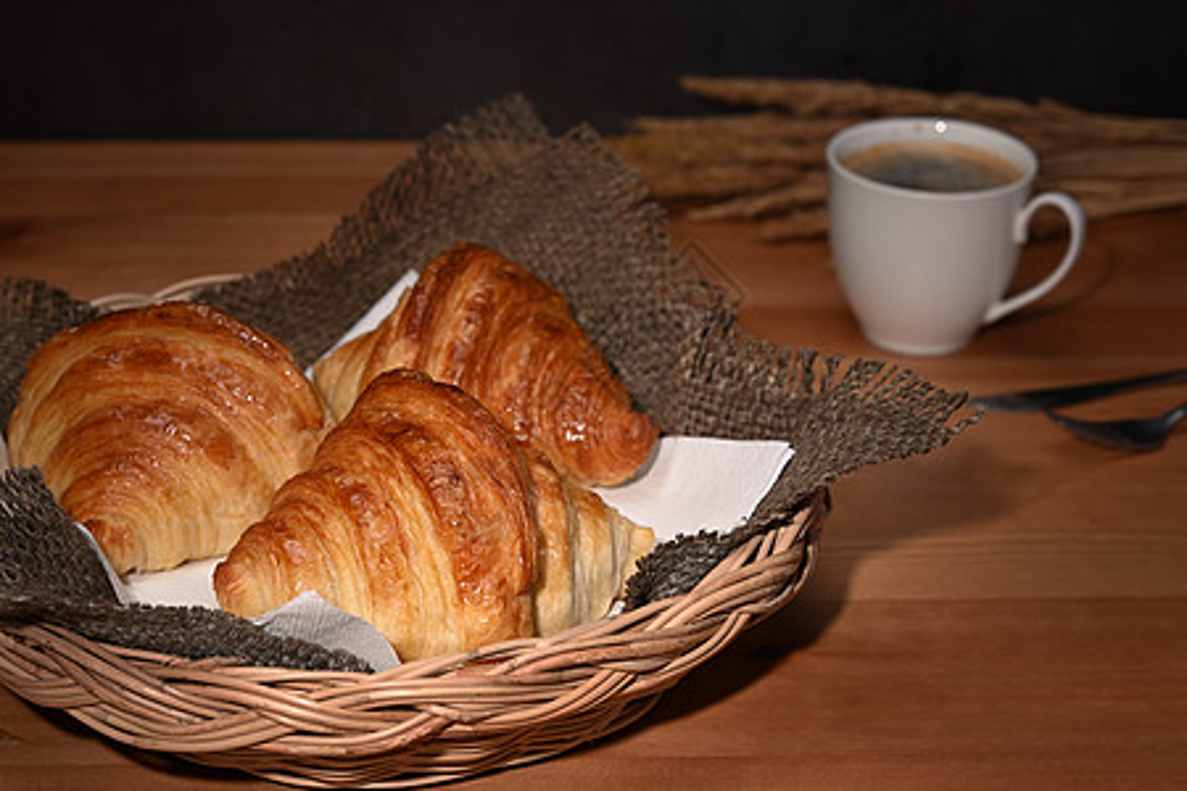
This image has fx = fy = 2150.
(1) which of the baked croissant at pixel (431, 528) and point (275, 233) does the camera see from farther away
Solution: Point (275, 233)
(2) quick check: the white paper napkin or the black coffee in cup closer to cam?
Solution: The white paper napkin
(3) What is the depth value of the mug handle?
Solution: 82.9 cm
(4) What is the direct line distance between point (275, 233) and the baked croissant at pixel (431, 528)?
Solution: 32.8 cm
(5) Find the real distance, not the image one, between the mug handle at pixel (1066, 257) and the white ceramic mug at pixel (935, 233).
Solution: 6.8 cm
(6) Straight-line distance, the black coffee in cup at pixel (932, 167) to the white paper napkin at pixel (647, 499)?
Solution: 21.0 cm
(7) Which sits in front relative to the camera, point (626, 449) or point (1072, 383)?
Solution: Point (626, 449)
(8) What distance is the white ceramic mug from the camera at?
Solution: 79.2 cm
